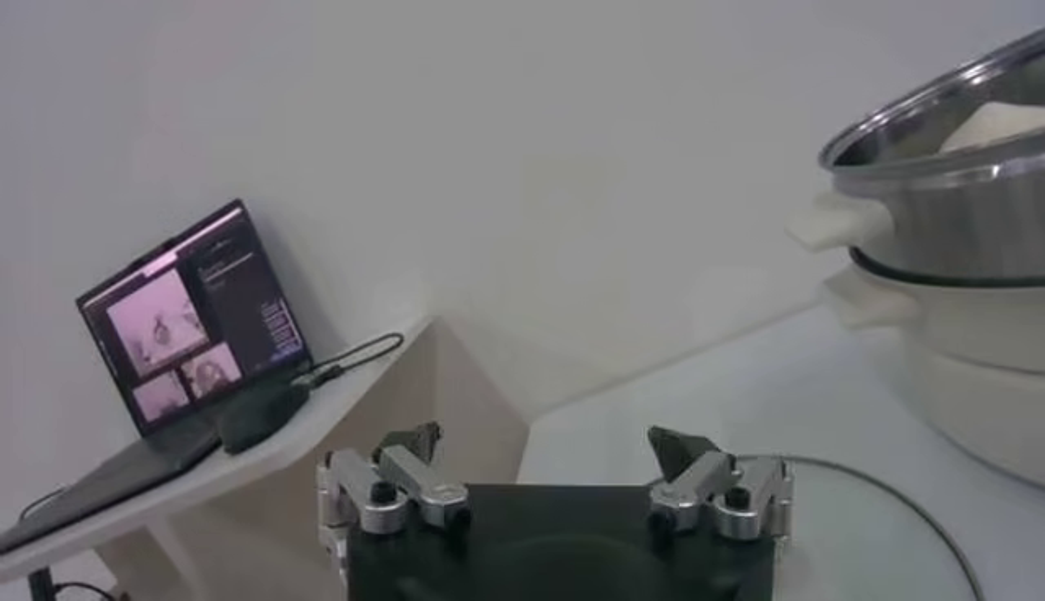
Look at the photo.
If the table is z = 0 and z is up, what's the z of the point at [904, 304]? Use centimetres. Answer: Approx. 13.2 cm
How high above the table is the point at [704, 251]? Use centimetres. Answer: Approx. 11.8 cm
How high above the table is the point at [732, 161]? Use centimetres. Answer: Approx. 20.2 cm
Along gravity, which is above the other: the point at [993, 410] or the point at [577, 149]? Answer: The point at [577, 149]
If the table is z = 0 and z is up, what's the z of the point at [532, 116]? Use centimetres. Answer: Approx. 35.7 cm
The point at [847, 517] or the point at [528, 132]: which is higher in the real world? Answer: The point at [528, 132]
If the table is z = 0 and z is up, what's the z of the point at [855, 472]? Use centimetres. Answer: Approx. 0.0 cm
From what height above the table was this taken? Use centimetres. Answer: Approx. 31.5 cm
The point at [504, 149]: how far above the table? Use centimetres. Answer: Approx. 34.0 cm
